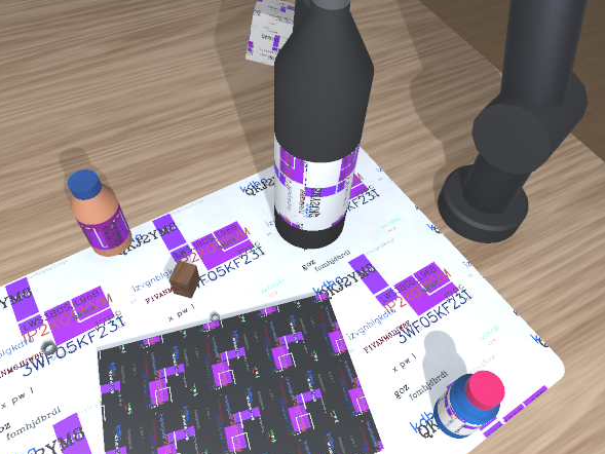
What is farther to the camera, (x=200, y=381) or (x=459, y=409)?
(x=200, y=381)

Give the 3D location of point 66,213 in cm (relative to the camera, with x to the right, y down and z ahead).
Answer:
(-29.3, -1.7, 61.5)

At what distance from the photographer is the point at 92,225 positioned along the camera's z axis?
529 mm

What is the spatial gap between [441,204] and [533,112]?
0.19 meters

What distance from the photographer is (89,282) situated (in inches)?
22.12

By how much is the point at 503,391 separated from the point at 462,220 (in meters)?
0.23

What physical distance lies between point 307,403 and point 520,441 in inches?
8.30

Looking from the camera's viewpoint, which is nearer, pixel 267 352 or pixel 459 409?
pixel 459 409

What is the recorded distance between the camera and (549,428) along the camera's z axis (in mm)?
495

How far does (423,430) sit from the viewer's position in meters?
0.49

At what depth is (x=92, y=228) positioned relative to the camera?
53.4cm

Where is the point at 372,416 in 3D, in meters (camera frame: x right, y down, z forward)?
(0.067, 0.183, 0.481)

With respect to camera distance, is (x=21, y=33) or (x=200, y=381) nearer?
(x=200, y=381)

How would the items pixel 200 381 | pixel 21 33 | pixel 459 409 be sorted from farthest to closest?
1. pixel 21 33
2. pixel 200 381
3. pixel 459 409

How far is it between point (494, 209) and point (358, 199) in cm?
16.6

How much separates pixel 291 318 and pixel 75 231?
0.29 meters

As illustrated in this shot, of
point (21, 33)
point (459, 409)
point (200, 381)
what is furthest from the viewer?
point (21, 33)

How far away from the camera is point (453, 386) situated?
1.471 feet

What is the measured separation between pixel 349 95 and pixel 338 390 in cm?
28.4

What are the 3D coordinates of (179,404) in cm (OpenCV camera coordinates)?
(-11.9, 17.0, 47.9)

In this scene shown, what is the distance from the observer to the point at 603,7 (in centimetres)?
221.5

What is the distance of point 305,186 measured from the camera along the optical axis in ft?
1.65

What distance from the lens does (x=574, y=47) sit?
1.442ft
